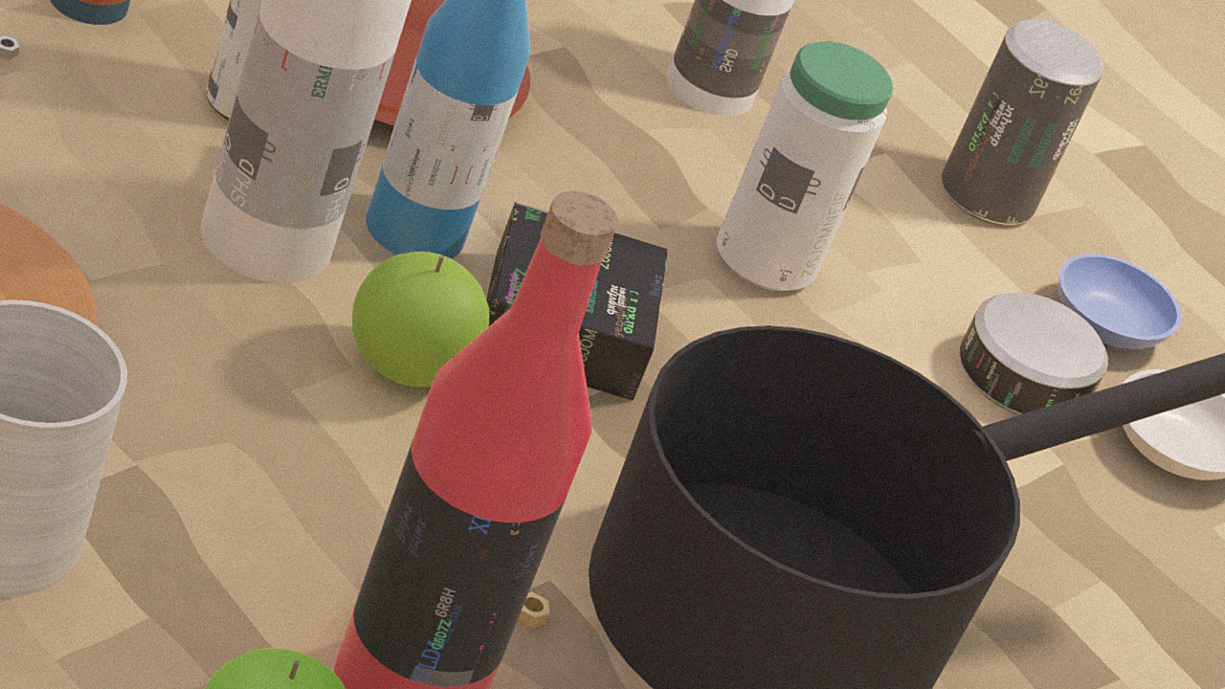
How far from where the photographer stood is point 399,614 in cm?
143.7

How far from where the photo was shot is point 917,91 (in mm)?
2079

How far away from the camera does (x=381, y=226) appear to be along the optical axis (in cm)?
176.6

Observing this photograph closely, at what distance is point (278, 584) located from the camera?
5.038 feet

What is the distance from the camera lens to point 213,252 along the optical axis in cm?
171.7

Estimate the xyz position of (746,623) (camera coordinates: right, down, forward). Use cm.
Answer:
(6.6, 13.7, 150.6)

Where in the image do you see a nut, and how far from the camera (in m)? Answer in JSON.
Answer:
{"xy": [537, 607], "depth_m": 1.574}

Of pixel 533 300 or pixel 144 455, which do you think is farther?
pixel 144 455

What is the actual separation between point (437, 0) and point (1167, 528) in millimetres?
570

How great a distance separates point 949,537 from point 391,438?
0.303m

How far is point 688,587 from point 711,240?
15.84 inches

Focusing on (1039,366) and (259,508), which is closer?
(259,508)

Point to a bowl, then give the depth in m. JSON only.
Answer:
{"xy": [1119, 300], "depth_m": 1.948}

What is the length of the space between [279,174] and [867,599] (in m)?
0.415

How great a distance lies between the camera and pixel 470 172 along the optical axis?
1736 millimetres

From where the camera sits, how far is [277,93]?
1.641 m

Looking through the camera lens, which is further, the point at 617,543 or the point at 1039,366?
the point at 1039,366

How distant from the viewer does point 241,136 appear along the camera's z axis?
1671 millimetres

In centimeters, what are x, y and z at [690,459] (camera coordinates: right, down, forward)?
(4.2, 6.3, 166.9)
